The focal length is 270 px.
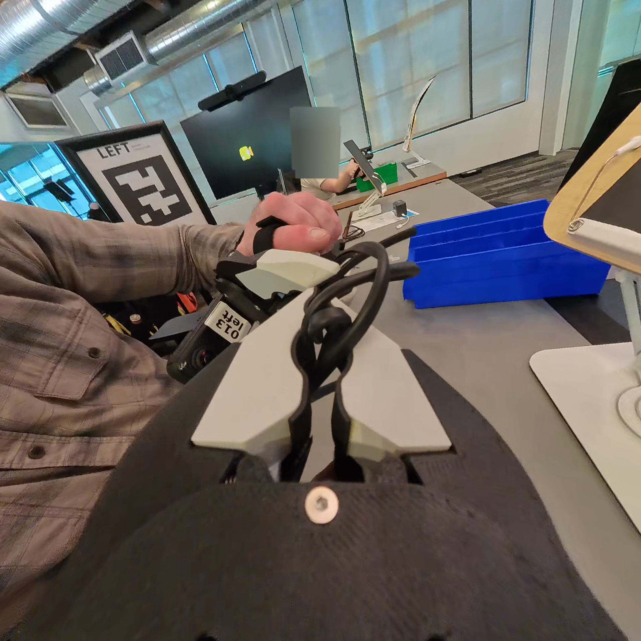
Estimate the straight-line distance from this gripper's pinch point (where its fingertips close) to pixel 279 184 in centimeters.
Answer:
231.9

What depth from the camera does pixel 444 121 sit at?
417.2cm

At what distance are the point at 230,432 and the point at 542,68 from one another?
5.845 meters

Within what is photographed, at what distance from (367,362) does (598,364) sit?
384mm

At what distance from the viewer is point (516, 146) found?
4138 mm

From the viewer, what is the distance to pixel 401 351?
0.093 metres

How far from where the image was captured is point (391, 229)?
1.154 m

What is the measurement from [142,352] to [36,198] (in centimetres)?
661.1

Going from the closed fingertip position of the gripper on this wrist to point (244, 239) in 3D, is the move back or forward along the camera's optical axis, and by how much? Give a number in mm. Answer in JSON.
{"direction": "forward", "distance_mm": 79}

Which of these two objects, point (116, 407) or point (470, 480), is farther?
point (116, 407)

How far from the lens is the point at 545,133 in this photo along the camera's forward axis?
392.3 cm

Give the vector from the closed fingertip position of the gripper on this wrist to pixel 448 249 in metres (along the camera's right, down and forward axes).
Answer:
(0.294, -0.148, 0.463)

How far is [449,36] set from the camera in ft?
12.086

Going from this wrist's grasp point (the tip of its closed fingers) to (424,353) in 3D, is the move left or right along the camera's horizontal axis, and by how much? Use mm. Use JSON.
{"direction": "right", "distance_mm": 161}

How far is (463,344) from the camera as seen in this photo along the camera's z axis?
1.339 ft

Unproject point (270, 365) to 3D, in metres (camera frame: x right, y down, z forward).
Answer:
(-0.016, 0.014, 0.086)

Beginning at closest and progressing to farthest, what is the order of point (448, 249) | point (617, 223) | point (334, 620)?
point (334, 620) < point (617, 223) < point (448, 249)

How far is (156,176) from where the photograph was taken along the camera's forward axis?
0.705 m

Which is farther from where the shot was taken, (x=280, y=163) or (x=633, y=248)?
(x=280, y=163)

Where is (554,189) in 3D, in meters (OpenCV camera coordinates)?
(2.443, -1.371, 2.813)

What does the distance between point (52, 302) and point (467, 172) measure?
540.2cm

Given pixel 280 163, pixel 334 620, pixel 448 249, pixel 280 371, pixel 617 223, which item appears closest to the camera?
pixel 334 620

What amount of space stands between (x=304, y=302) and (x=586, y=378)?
14.44 inches

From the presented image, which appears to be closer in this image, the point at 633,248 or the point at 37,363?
the point at 633,248

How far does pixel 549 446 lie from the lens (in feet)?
0.865

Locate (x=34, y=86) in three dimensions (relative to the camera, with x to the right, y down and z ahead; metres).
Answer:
(-4.116, -3.363, 3.867)

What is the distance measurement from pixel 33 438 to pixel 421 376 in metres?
0.378
